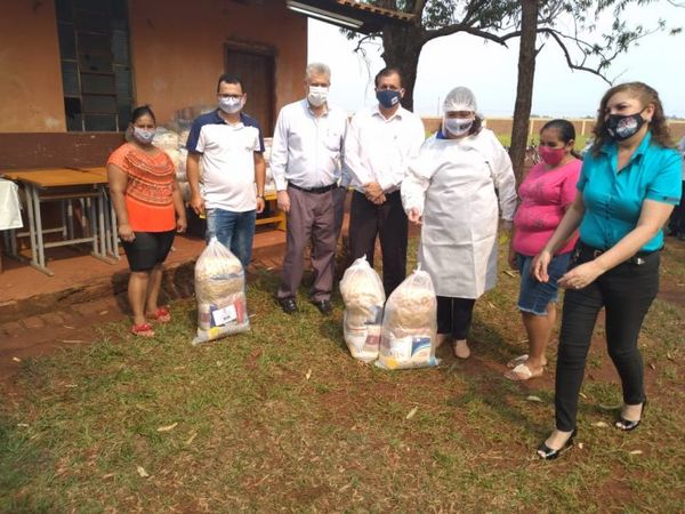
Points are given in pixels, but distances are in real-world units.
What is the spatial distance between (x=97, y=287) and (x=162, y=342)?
1068 millimetres

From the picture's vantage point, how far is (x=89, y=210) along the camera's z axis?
17.1 feet

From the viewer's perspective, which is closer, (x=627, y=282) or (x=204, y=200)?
(x=627, y=282)

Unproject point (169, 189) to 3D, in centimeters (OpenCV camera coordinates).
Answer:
(-116, -45, 372)

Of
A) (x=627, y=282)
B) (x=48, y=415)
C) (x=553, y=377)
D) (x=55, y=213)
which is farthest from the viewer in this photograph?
(x=55, y=213)

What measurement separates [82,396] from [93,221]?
243 centimetres

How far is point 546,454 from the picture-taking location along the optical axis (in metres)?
2.65

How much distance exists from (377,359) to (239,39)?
517 centimetres

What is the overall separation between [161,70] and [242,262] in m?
3.35

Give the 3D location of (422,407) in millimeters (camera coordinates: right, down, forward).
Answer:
(446, 833, 3084)

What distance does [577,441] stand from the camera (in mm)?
2811

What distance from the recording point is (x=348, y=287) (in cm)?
349

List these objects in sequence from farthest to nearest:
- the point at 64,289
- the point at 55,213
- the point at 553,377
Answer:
the point at 55,213
the point at 64,289
the point at 553,377

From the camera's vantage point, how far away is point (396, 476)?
8.23 ft

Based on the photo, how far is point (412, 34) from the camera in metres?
9.84

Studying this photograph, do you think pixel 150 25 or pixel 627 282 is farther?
pixel 150 25

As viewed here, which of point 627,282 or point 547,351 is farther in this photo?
point 547,351

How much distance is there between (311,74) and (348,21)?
3865mm

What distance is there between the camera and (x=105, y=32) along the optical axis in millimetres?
5891

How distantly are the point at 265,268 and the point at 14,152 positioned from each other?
8.49 ft

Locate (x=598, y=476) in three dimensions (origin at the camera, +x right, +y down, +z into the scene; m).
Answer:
(1.17, 1.01, 2.54)

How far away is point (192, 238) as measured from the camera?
5.86 m

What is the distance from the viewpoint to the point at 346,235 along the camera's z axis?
538cm
